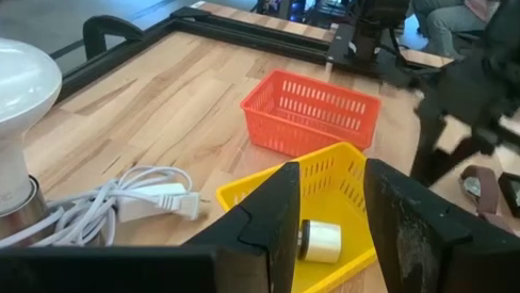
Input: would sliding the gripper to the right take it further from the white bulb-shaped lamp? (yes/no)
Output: Yes.
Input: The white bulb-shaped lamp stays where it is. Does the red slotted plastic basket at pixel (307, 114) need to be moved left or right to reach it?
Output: Left.
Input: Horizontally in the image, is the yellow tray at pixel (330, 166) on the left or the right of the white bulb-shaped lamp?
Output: Right.
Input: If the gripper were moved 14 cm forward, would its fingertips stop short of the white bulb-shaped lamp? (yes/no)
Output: No.
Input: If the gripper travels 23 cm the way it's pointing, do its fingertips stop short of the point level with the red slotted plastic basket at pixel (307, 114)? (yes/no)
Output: Yes.
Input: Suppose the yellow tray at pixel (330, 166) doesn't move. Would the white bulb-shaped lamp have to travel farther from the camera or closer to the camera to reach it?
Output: Farther.
